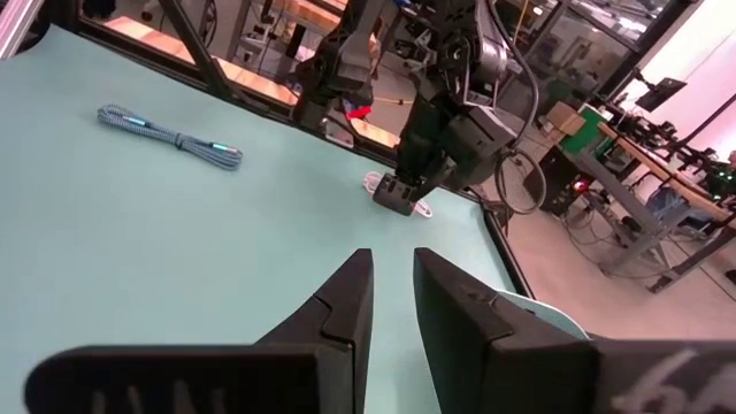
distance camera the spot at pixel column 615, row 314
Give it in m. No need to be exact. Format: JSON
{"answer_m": 2.46}

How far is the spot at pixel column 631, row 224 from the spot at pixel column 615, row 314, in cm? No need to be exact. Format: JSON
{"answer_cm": 105}

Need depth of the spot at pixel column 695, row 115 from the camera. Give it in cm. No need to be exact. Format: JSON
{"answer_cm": 331}

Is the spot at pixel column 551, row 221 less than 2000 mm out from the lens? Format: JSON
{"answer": false}

